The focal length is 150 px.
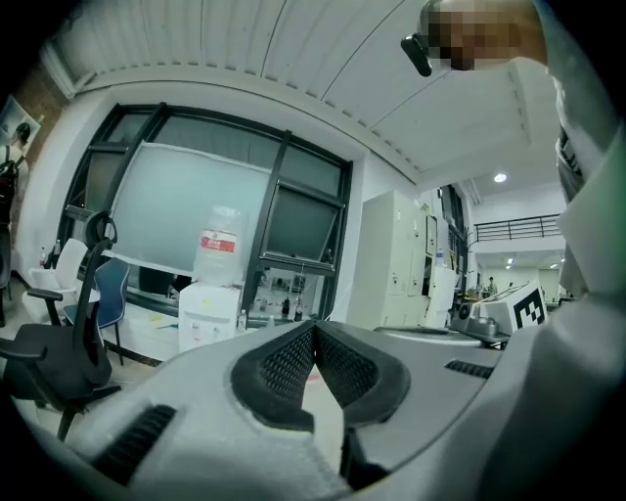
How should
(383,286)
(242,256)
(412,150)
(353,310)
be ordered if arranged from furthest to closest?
(412,150) → (353,310) → (383,286) → (242,256)

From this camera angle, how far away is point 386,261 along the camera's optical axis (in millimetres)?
1088

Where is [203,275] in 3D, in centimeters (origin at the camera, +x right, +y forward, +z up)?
(-56.5, 65.6, -14.3)

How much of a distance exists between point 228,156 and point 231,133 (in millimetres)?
328

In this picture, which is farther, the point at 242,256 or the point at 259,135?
the point at 259,135

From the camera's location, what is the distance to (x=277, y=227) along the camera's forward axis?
1.517 meters

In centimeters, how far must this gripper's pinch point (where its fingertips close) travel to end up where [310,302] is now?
184.5

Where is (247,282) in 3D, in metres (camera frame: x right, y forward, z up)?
(-0.587, 1.245, -0.309)

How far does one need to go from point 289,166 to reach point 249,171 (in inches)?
18.10

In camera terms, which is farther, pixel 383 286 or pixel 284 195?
pixel 284 195

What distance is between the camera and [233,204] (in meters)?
1.291

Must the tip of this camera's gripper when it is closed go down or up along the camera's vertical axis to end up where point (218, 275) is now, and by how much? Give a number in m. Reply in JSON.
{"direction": "down", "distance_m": 0.092}

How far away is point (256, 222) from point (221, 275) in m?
0.768

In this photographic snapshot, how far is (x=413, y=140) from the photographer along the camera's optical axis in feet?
4.849

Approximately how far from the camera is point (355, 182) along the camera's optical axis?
169.3 centimetres

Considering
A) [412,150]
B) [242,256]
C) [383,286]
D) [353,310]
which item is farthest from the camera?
[412,150]

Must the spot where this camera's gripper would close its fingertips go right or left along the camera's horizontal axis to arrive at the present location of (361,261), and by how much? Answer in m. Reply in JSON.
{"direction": "right", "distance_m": 0.448}

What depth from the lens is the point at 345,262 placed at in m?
1.572

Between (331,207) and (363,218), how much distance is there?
0.470 metres

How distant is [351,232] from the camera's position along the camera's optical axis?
1.585 meters

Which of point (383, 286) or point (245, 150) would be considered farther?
point (245, 150)

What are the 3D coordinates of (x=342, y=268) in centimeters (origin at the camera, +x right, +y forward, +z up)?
(32.6, 159.7, -22.8)

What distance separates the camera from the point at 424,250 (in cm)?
128.5

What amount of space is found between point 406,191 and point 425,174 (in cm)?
57.1

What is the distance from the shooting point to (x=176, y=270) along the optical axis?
3.485ft

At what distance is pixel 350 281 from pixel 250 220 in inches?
45.16

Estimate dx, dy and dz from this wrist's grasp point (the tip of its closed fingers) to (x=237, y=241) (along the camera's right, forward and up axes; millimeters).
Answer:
(-421, 640, 90)
